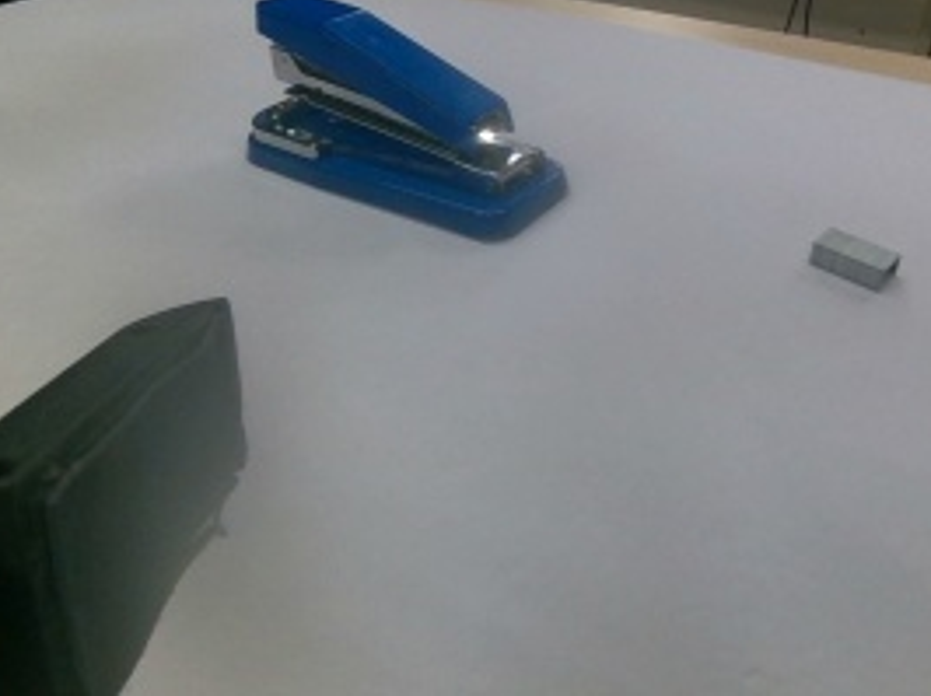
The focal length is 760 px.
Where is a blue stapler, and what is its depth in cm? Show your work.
Position in the image: (386, 127)
Edge pixels: (375, 205), (427, 49)
Span in the image = √((427 - 375)² + (205 - 49)²) = 164 px
True span ≈ 6.0 cm
Distance = focal length · true span / span in the image = 760 · 6.0 / 164 = 27.8 cm
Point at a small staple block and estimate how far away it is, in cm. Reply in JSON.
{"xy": [852, 257], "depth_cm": 23.7}
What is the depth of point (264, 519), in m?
0.17
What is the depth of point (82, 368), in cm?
7.4
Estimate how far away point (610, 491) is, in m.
0.17
